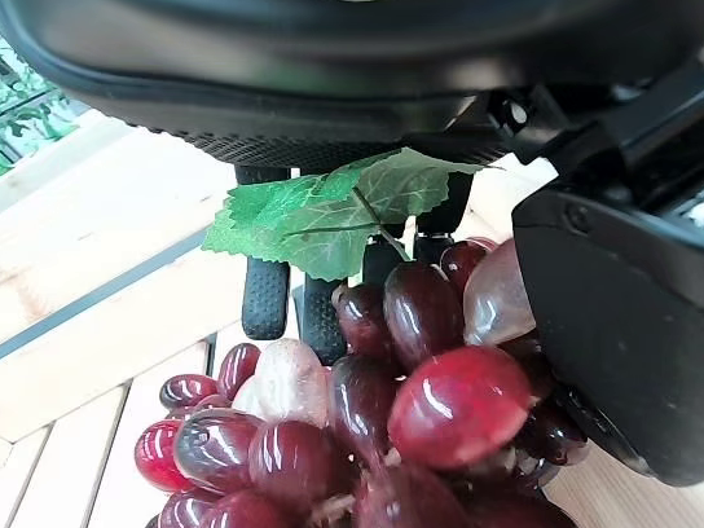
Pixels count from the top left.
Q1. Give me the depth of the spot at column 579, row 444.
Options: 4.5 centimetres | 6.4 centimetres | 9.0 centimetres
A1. 9.0 centimetres

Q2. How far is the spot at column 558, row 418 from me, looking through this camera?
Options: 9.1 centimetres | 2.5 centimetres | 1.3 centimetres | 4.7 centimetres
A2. 9.1 centimetres

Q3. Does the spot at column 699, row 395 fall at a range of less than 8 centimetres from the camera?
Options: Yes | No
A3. Yes

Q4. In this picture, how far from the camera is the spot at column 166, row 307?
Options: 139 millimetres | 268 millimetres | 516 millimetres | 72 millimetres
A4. 268 millimetres

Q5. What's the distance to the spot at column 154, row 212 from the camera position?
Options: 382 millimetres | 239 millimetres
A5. 239 millimetres

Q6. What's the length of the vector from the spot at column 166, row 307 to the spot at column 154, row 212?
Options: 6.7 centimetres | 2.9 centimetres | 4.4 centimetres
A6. 6.7 centimetres

